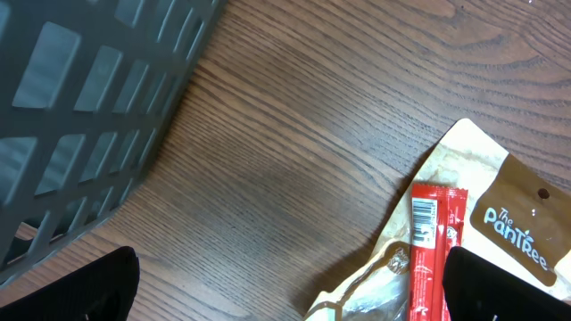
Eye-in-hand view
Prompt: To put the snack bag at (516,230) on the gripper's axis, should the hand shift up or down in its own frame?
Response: In the gripper's own frame, pointing straight at the snack bag at (516,230) requires the gripper to move down.

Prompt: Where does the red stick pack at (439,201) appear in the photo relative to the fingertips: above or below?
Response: In the photo, the red stick pack at (439,201) is above the fingertips.

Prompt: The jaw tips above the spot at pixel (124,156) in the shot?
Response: No.

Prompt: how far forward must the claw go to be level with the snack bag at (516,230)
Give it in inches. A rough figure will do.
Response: Counting only the direction the gripper points, the snack bag at (516,230) is ahead of the jaw tips by 3 inches.

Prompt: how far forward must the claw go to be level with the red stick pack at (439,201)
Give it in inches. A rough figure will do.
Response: Counting only the direction the gripper points, the red stick pack at (439,201) is ahead of the jaw tips by 4 inches.

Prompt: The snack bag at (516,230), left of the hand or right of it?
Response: Relative to the end effector, the snack bag at (516,230) falls on the right.

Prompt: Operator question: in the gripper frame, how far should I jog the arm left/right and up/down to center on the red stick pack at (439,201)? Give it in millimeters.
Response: The in-plane displacement from the gripper axis to the red stick pack at (439,201) amounts to 103 millimeters right and 37 millimeters down.

